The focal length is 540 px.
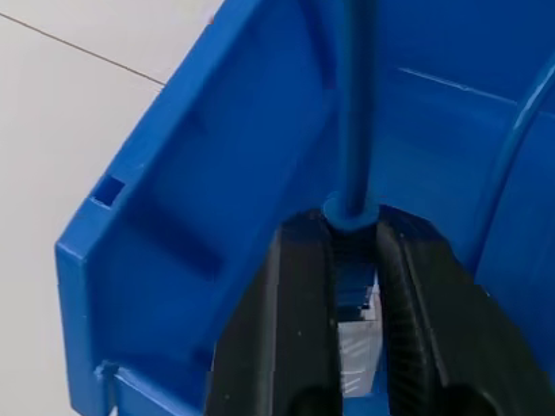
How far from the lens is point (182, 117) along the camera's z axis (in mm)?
145

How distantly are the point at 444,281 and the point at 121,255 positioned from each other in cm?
9.6

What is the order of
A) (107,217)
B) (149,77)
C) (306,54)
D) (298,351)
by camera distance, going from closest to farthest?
(298,351) < (107,217) < (306,54) < (149,77)

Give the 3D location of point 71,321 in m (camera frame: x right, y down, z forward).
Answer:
(-0.054, 0.030, 0.142)

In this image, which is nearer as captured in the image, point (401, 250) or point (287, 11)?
point (401, 250)

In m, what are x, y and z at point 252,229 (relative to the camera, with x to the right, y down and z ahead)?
(-0.010, 0.008, 0.210)

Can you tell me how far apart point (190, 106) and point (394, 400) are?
0.099 m

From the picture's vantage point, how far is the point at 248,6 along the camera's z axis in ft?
0.511

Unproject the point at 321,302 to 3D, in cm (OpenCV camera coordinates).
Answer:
(0.5, 1.2, 6.6)

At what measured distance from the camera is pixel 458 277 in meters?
0.071

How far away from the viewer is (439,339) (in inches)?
2.45

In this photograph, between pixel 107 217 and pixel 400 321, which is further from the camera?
pixel 107 217

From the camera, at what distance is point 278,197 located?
0.711 feet

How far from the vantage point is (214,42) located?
0.501 feet

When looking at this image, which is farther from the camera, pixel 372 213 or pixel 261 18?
pixel 261 18

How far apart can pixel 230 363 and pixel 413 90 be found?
18.8cm

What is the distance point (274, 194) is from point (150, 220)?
73 millimetres

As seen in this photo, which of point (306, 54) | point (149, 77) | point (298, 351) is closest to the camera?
point (298, 351)

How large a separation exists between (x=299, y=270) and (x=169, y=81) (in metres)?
0.097

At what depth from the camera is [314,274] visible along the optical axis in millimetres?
71

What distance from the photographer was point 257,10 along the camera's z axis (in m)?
0.157

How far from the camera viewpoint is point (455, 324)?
0.064 metres
